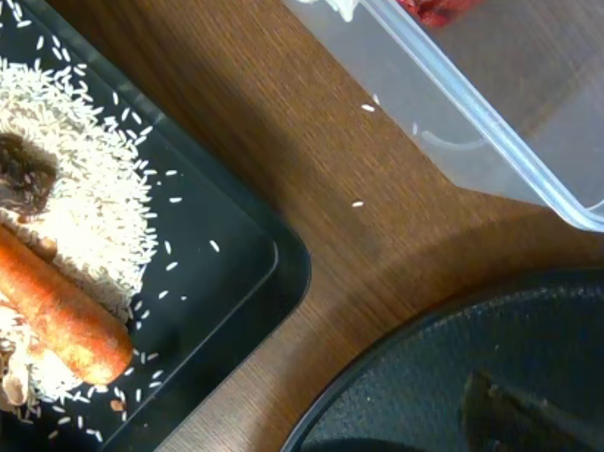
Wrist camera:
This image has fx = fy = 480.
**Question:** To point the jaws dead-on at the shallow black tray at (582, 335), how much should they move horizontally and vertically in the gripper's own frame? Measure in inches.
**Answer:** Right by 7.6 in; down by 3.8 in

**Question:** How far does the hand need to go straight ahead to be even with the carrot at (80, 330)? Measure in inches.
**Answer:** Approximately 4.2 in

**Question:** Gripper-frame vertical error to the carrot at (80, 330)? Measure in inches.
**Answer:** Down by 2.7 in

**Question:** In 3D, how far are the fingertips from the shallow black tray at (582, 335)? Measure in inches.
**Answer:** Approximately 10.1 in

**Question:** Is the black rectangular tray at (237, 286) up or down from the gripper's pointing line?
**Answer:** Down

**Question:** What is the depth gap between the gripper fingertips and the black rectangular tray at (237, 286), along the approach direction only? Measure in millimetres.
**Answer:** Approximately 143 mm

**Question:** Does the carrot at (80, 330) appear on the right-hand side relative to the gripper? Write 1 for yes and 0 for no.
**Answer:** 0

